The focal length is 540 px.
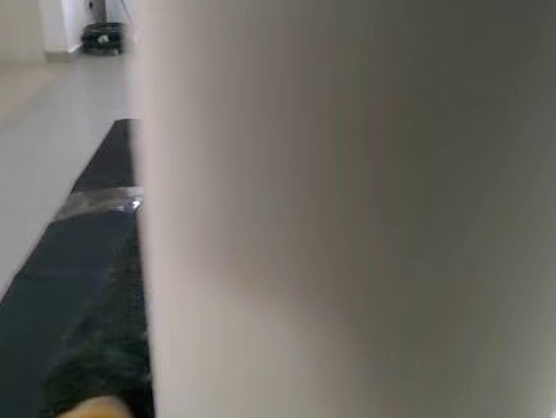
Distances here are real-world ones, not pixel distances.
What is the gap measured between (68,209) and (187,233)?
499mm

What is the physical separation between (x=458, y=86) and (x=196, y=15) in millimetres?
24

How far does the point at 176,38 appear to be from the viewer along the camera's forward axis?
0.050 metres

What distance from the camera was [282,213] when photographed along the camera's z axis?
0.054 metres

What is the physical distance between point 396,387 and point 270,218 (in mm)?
24

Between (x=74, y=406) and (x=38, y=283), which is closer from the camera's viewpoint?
(x=74, y=406)

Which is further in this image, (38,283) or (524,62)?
(38,283)

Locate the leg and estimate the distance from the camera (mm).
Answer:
(336, 174), 51 mm

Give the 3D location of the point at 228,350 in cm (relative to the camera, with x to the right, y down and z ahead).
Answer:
(-0.6, 1.6, 6.2)

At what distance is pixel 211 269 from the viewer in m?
0.059

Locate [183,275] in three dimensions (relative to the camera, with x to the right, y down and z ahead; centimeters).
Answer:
(-1.1, 0.8, 6.1)

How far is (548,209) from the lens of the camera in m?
0.052

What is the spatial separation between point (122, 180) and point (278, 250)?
53.4 centimetres

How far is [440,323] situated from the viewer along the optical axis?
5.7 cm

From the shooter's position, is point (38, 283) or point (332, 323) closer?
point (332, 323)

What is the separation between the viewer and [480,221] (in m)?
0.051

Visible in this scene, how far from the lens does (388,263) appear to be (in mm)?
54

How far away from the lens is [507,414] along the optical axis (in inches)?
2.54
